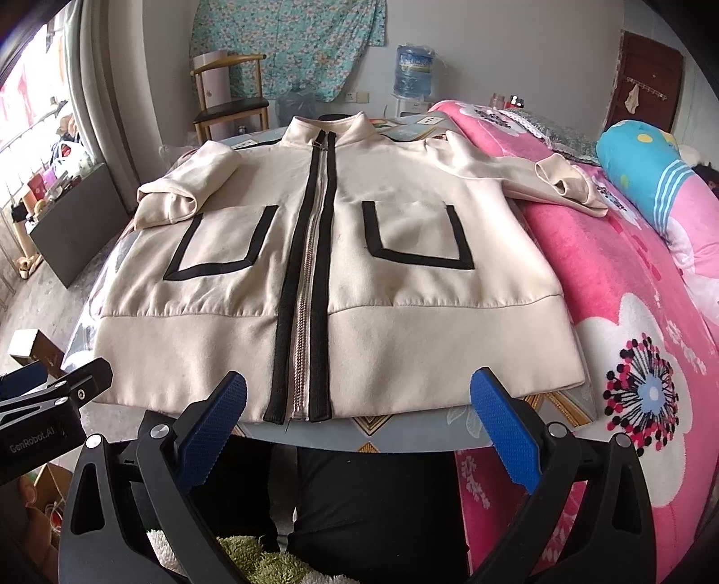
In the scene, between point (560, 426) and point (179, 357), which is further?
point (179, 357)

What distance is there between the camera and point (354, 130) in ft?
1.426

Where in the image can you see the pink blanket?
(629,279)

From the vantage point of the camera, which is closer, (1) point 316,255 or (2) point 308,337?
(2) point 308,337

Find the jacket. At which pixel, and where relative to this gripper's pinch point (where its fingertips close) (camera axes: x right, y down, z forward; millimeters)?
(342, 270), offset (-13, -59, 105)

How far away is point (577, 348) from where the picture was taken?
17.3 centimetres

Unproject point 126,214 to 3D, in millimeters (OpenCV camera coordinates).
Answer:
(-1320, -473, 1132)

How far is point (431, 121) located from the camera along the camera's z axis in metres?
0.570

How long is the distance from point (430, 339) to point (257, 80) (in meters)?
1.769

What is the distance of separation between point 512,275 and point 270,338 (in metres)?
0.212

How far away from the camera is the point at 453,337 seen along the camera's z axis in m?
0.190

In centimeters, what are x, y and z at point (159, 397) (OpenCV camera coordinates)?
(-14.5, 7.4, 15.6)

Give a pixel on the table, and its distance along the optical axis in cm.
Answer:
(405, 434), 16.1 cm

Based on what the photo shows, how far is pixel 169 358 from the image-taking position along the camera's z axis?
179mm

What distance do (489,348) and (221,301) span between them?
0.699ft

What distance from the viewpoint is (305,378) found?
174 millimetres

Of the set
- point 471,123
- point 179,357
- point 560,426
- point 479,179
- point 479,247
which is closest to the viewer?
point 560,426

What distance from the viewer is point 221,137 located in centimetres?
151.6

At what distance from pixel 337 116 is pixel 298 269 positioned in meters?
1.864

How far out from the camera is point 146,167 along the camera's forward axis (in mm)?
1282
